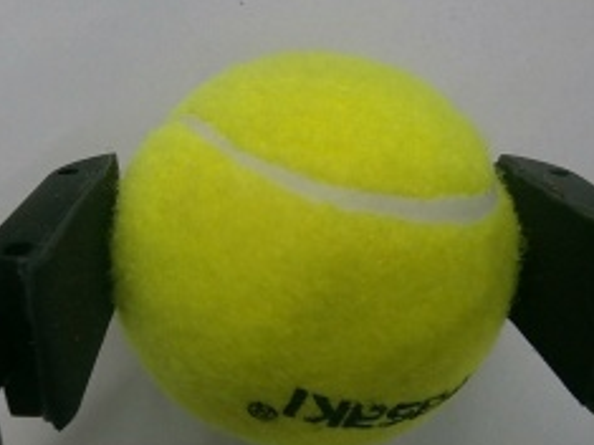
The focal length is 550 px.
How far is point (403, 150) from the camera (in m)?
0.082
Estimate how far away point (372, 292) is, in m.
0.077
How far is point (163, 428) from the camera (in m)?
0.118
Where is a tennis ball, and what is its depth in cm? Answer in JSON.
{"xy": [317, 241], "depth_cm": 7.6}
